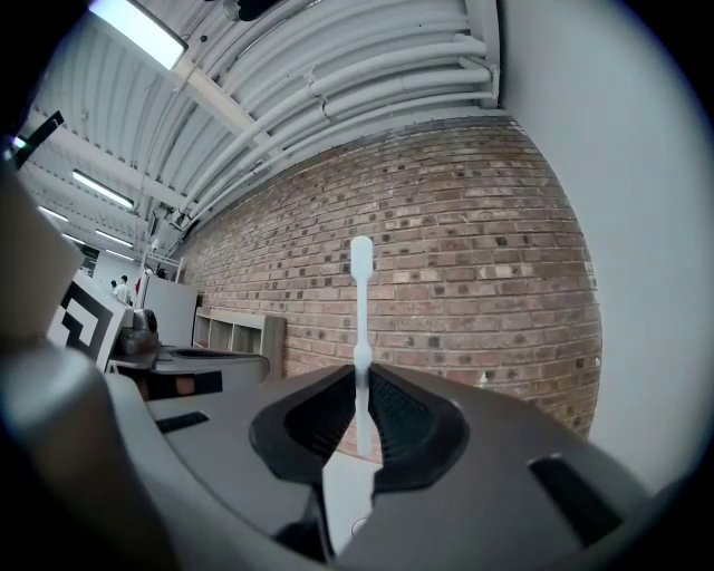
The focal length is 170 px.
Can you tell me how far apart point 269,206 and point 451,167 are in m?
1.225

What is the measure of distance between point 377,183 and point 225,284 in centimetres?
131.5

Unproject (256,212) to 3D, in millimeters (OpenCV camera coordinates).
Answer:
(-868, -601, 1201)

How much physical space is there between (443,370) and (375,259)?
0.487 metres

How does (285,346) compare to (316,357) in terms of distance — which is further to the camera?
(285,346)

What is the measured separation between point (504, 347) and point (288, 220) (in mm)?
1242

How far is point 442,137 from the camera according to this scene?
715mm

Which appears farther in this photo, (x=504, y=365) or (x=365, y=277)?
(x=504, y=365)

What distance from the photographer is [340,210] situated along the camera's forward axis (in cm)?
83.0

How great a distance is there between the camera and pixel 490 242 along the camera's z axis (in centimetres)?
52.9

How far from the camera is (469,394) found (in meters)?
0.059

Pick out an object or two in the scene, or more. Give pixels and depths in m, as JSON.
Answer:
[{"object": "white toothbrush", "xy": [362, 334], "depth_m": 0.115}]

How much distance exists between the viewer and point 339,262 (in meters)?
0.752

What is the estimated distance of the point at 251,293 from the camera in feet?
3.149

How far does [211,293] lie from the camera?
1.231m

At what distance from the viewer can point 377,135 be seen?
0.902 metres

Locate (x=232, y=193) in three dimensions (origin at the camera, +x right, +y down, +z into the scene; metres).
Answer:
(-1.413, -1.008, 1.458)

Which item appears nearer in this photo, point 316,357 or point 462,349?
point 462,349
